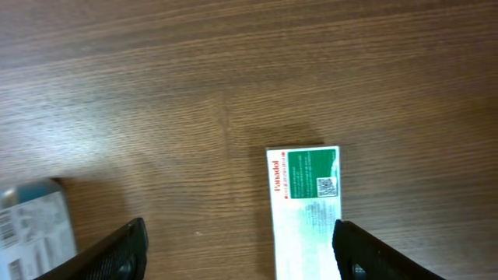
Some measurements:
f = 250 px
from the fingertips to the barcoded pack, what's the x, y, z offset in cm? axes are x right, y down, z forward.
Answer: [-15.0, 2.7, 8.3]
